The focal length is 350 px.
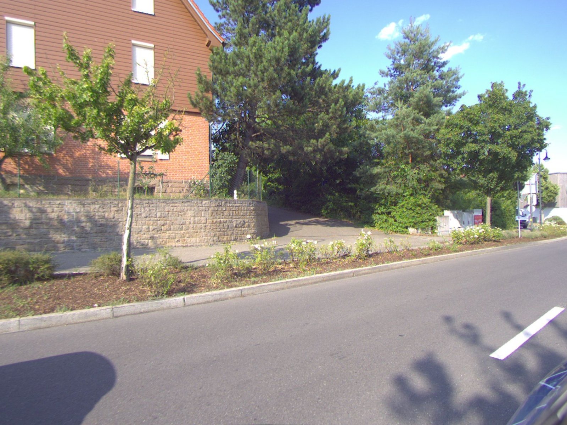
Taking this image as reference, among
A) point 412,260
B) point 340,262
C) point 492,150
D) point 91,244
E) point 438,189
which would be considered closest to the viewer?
point 340,262

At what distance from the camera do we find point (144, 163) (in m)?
14.7

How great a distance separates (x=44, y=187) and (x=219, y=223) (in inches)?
266

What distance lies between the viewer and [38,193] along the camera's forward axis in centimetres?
1279

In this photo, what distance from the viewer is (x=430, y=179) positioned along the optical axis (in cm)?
1921

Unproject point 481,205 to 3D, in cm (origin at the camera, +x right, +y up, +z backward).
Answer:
(1363, 44, -2485)

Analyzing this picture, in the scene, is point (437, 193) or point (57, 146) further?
point (437, 193)

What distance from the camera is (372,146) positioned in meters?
20.2

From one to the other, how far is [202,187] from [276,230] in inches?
172

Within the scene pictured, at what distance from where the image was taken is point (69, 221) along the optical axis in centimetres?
1081

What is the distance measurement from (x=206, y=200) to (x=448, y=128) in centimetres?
1080

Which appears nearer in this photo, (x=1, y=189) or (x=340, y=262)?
(x=340, y=262)

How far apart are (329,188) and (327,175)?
1.31 metres

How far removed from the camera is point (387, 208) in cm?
2043

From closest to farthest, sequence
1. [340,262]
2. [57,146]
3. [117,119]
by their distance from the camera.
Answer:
[117,119] < [340,262] < [57,146]

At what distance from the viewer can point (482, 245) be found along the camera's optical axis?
46.0ft

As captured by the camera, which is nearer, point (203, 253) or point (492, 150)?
point (203, 253)

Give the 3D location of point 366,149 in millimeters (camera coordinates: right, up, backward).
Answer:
(4985, 3616, -21302)

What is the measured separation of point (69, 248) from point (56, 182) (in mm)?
3803

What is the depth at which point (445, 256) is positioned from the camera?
444 inches

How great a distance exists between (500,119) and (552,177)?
59001mm

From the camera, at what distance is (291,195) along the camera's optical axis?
29.7m

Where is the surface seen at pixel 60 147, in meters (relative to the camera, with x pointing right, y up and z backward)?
(-8.66, 2.42, -13.24)
